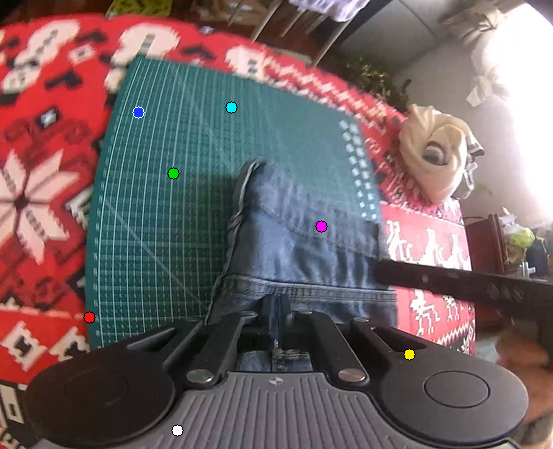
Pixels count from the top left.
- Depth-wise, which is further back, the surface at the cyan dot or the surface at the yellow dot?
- The surface at the cyan dot.
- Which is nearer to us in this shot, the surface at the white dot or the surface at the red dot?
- The surface at the white dot.
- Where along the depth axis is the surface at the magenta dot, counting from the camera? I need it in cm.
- 21.2 centimeters.
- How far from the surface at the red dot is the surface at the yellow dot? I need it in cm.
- 17.4 centimeters.
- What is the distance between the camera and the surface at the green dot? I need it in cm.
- 18.0 centimeters.
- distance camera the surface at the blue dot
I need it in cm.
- 17.3 centimeters.
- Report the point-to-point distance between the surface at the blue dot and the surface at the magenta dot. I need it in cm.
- 18.4 centimeters.
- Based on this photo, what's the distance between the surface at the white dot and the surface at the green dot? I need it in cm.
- 17.8 centimeters.
